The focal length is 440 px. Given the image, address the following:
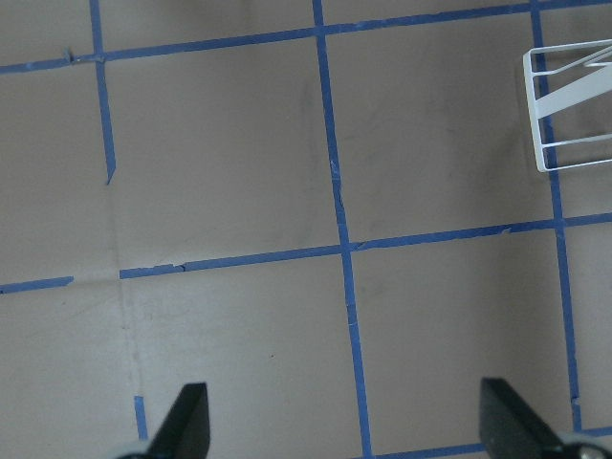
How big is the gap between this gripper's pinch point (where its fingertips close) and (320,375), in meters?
0.352

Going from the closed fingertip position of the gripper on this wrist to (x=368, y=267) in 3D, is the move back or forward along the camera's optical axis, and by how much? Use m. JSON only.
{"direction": "forward", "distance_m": 0.333}

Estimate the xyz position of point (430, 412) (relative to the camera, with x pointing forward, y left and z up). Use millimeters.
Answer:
(497, -137, -205)

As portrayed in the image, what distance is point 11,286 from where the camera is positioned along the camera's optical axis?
49.3 centimetres

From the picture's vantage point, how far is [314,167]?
490 millimetres

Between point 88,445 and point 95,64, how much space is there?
1.392 ft

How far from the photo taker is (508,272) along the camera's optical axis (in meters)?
0.493

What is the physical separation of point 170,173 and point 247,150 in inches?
3.47

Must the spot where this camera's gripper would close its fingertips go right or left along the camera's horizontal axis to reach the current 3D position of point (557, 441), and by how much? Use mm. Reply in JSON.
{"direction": "right", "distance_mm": 51}

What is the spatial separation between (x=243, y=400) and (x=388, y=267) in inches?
8.65

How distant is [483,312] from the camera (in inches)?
19.46

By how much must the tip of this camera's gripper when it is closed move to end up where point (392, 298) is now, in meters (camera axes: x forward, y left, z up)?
(0.334, -0.082, -0.019)

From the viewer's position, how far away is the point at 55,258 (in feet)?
1.615

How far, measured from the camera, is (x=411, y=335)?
0.495m

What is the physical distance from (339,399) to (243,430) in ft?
0.373

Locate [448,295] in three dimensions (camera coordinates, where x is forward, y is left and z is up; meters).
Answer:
(0.494, -0.156, -0.073)

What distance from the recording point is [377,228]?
19.36 inches

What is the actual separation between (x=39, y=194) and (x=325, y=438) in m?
0.418

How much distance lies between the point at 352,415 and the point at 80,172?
0.404m

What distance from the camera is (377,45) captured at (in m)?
0.487

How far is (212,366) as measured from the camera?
0.496m

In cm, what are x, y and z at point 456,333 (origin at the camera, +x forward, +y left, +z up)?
(49.5, -16.5, -11.5)
